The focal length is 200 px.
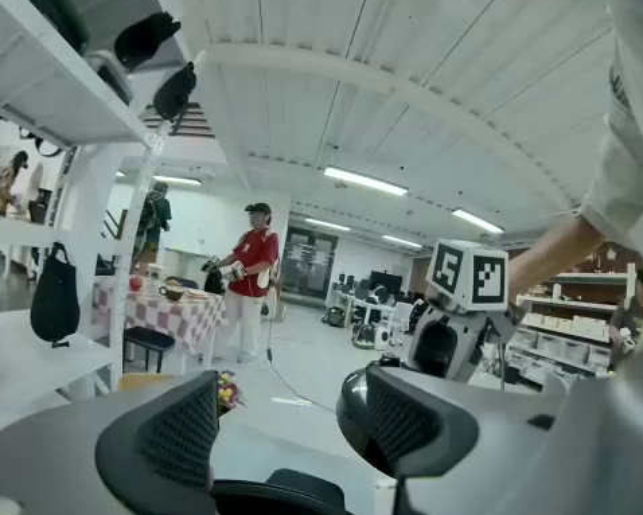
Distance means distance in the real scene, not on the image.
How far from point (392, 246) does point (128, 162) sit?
6.383 metres

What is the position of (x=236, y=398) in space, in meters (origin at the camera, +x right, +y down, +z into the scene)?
(-0.172, 0.297, 0.343)

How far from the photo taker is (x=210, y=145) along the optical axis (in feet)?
10.342

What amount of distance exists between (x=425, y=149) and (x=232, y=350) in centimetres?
346.9

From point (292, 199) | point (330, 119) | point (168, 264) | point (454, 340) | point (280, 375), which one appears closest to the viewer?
point (454, 340)

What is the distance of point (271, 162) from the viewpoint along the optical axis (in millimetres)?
3353

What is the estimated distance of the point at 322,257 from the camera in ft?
15.082

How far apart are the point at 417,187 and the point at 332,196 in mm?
1737

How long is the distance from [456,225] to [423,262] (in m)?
1.153

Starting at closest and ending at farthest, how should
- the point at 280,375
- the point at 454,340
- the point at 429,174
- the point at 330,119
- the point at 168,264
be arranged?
the point at 454,340, the point at 280,375, the point at 330,119, the point at 429,174, the point at 168,264

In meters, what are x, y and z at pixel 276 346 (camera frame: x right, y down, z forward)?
(-0.614, 1.250, 2.634)

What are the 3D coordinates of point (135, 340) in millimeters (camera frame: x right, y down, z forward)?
(-1186, 529, 917)

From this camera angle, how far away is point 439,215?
4.043m

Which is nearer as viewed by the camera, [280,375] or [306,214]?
[280,375]

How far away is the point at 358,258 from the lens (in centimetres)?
471.8

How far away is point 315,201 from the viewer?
471.9 cm

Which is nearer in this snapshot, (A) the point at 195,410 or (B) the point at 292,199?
(A) the point at 195,410

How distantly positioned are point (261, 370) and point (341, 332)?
2288 mm

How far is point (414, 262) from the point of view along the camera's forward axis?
479.3 centimetres

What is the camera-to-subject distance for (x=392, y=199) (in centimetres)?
390.5

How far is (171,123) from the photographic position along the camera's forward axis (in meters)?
0.623

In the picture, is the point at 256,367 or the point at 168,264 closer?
the point at 256,367

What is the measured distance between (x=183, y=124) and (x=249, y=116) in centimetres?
205.5
